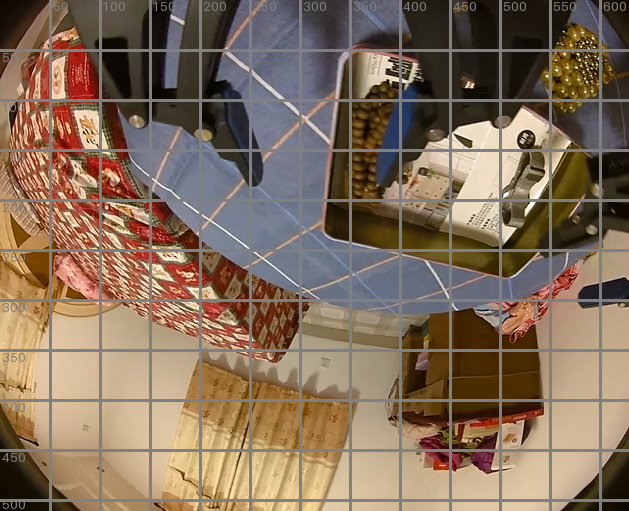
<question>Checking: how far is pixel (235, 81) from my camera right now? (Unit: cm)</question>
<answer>~15.3 centimetres.</answer>
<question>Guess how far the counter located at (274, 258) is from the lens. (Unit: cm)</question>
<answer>~32.6 centimetres.</answer>
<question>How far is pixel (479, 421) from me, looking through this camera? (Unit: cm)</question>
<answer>~64.8 centimetres.</answer>
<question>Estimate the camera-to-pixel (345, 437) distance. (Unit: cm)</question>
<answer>~153.9 centimetres.</answer>
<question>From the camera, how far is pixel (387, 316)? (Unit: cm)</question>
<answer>~179.1 centimetres.</answer>
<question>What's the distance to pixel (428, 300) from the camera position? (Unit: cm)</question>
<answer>~32.1 centimetres.</answer>
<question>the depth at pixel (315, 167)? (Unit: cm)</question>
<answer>~20.9 centimetres.</answer>
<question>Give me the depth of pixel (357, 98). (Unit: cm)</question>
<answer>~14.6 centimetres.</answer>
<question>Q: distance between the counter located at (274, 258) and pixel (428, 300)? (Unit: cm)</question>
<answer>~23.0 centimetres.</answer>
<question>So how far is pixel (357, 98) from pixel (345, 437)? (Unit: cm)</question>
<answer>~224.5 centimetres.</answer>
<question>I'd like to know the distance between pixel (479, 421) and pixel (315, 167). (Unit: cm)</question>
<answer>~116.4 centimetres.</answer>
